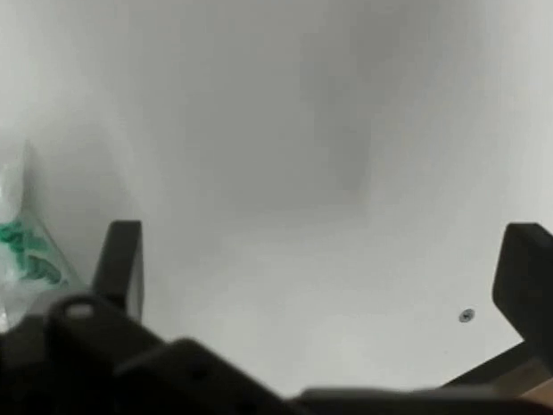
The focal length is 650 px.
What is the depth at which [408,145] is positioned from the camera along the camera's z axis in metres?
0.246

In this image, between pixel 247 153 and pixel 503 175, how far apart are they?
107mm

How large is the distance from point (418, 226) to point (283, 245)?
0.185 feet

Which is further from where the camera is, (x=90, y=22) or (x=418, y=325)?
(x=418, y=325)

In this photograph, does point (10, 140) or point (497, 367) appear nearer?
point (10, 140)

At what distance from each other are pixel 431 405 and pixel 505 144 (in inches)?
7.25

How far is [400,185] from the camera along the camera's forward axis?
253 mm

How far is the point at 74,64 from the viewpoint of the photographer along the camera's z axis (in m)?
0.189

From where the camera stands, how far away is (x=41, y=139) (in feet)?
0.644

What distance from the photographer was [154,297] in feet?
0.784

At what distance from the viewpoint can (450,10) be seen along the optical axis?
225mm

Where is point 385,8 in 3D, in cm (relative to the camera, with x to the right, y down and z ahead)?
(3.4, -6.4, 21.7)

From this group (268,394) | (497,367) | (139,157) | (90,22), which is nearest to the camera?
(268,394)

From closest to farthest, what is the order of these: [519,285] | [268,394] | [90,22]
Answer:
1. [268,394]
2. [519,285]
3. [90,22]

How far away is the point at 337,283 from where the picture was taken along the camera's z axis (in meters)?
0.266

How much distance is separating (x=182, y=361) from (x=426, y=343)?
226 mm

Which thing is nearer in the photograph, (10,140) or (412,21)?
(10,140)

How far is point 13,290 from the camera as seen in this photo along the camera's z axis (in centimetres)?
20.4

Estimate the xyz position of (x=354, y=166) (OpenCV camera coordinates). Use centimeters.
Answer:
(2.8, -1.5, 24.2)

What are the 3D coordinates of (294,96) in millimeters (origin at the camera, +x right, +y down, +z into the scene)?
(6, -37, 220)

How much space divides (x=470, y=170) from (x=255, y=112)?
0.093 meters

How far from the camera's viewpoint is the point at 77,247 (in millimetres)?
218

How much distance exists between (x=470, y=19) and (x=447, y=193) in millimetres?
66
